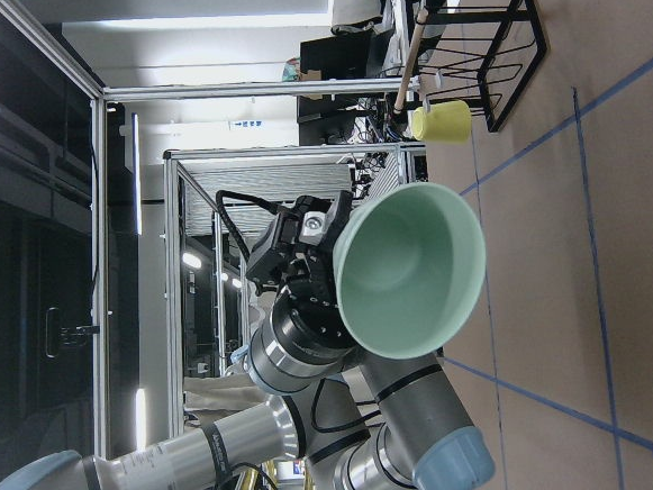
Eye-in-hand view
Which sits further from the lens, the point at (11, 10) or the point at (443, 435)?
Answer: the point at (11, 10)
Tell me the distance from the viewpoint to the point at (364, 87).
Answer: 1.454 m
Need the closer of the point at (564, 132) and the point at (459, 48) to the camera.
Answer: the point at (564, 132)
Depth ordering question: the point at (429, 166) in front of the point at (282, 428) relative to the camera? Write 1 for yes and 0 for no.
Answer: 0
